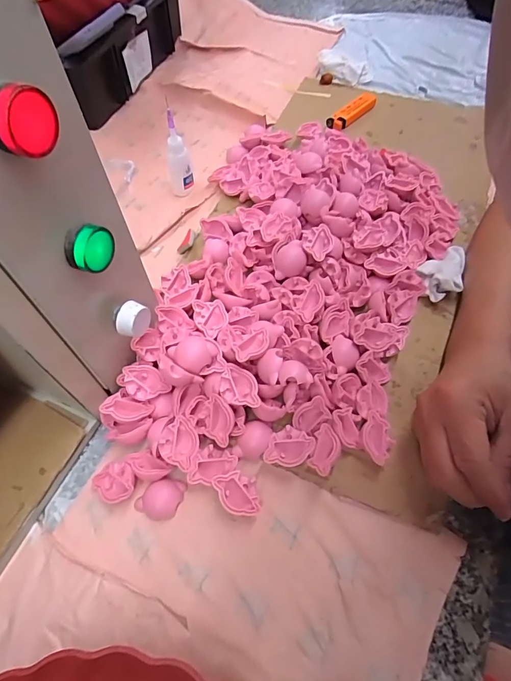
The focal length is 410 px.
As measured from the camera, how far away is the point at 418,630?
256 mm

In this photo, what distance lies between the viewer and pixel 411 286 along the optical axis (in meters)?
0.38

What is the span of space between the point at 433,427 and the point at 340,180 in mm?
292

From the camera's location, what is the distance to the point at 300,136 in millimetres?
516

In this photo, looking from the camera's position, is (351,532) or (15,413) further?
(15,413)

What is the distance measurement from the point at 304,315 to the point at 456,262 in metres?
0.16

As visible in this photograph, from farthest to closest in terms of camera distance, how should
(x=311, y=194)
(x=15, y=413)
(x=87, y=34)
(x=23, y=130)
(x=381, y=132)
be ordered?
(x=381, y=132) → (x=87, y=34) → (x=311, y=194) → (x=15, y=413) → (x=23, y=130)

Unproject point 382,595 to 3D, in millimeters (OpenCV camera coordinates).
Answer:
(83, 166, 264)

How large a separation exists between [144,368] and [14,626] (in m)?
0.19

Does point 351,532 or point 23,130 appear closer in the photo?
point 23,130

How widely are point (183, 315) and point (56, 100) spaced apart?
18.5cm

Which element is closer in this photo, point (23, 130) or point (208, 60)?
point (23, 130)

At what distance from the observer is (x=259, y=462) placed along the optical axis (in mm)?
315

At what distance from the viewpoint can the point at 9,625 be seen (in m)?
0.27

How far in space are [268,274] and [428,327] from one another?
155 millimetres

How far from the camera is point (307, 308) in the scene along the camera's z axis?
1.159 feet

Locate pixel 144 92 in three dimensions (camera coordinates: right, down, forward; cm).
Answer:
(-16.6, -37.0, 60.5)

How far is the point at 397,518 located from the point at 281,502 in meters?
0.08

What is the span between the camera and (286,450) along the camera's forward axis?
301 millimetres

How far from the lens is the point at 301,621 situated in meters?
0.26

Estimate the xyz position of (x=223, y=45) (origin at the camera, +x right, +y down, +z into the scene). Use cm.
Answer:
(-5.3, -48.8, 67.3)

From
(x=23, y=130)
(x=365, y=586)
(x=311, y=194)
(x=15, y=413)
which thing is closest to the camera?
(x=23, y=130)

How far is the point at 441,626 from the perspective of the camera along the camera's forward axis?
25.7cm
